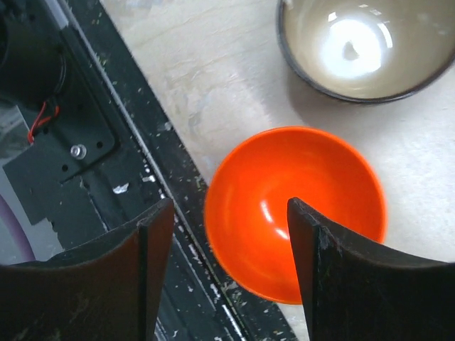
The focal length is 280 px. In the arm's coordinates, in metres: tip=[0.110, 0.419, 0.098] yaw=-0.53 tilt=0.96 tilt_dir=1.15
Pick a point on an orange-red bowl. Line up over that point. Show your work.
Orange-red bowl: at (283, 163)
Spot straight below the gripper: (241, 200)
Gap right in the picture ≈ 0.030 m
Gap up in the picture ≈ 0.026 m
Picture right, in the arm's axes = (cos(yaw), sin(yaw)) = (cos(-0.53), sin(-0.53)) = (0.863, -0.506)
Picture up, in the arm's axes = (-sin(yaw), cos(yaw)) = (0.506, 0.863)
Move = gap right × picture right + gap up × picture up = 0.030 × (0.863, -0.506) + 0.026 × (0.506, 0.863) = (0.039, 0.007) m
Goal = tip + move = (0.110, 0.419) + (0.039, 0.007) = (0.149, 0.426) m
Length of the move = √(0.039² + 0.007²) = 0.040 m
Lined up to begin with (within 0.02 m)? 0.040 ≥ 0.02, so no
